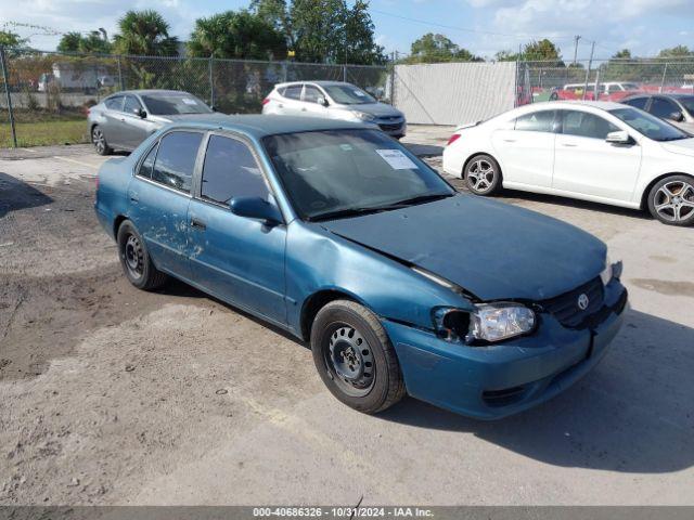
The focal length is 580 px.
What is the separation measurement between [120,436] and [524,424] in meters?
2.26

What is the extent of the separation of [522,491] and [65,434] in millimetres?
2434

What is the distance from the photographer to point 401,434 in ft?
10.5

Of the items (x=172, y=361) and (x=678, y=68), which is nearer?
(x=172, y=361)

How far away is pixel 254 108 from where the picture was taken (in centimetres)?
2145

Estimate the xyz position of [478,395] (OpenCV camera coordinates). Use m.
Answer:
(0.65, 0.67, 2.84)

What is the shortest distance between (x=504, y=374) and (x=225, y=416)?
1.62 m

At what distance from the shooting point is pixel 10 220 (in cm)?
760

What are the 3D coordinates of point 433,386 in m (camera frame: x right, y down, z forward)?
(0.44, 0.64, 2.94)

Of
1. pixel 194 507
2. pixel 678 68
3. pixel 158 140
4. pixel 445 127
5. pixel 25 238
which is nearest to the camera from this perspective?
pixel 194 507

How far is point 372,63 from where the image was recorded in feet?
126

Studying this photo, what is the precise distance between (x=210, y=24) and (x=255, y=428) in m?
28.4

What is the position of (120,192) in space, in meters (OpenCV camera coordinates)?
(-2.03, -0.61, 5.20)

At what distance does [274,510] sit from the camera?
2.64 meters

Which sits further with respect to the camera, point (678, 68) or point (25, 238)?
point (678, 68)

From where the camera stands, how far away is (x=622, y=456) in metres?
3.02

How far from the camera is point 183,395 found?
3.58 metres

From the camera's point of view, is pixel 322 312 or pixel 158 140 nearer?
pixel 322 312

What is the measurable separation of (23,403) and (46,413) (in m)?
0.22

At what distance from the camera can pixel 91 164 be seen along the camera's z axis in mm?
12414

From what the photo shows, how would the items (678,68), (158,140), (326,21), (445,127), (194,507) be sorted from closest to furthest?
(194,507)
(158,140)
(678,68)
(445,127)
(326,21)

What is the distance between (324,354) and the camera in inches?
137

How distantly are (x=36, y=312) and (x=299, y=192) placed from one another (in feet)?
8.86
